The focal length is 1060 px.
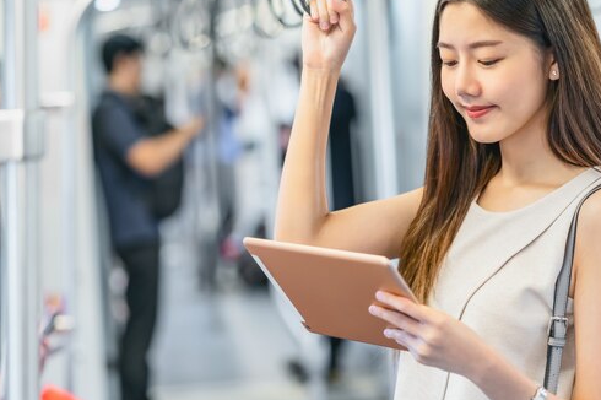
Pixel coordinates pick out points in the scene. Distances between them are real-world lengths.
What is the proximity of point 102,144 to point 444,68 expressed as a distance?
10.5ft

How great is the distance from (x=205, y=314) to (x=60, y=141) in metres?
4.47

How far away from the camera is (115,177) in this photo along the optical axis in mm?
4534

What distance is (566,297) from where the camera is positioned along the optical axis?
4.35 feet

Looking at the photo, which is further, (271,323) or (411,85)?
(271,323)

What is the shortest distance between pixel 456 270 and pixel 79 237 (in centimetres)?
341

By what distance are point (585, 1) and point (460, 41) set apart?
0.17m

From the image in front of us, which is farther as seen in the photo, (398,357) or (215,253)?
(215,253)

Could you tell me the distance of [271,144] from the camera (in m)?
5.41

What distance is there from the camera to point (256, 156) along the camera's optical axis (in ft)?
29.5

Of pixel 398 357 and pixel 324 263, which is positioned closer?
pixel 324 263

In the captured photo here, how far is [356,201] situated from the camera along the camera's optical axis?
17.4ft

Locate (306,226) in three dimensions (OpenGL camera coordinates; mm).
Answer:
(8, -39, -1562)

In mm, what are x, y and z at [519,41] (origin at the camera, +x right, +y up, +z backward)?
(276, 200, -1327)

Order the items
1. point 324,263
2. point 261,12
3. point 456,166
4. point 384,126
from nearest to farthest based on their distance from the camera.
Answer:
point 324,263, point 456,166, point 384,126, point 261,12

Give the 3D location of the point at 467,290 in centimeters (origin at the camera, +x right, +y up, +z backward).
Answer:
(22, -12, -140)

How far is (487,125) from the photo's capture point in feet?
4.44

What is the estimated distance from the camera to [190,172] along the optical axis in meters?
9.68

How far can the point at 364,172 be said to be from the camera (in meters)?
5.30

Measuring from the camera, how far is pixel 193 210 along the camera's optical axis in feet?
30.8

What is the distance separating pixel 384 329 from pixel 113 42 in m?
3.54

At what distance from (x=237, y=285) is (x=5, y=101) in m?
8.02

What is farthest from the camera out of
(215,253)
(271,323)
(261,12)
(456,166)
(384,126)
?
(215,253)
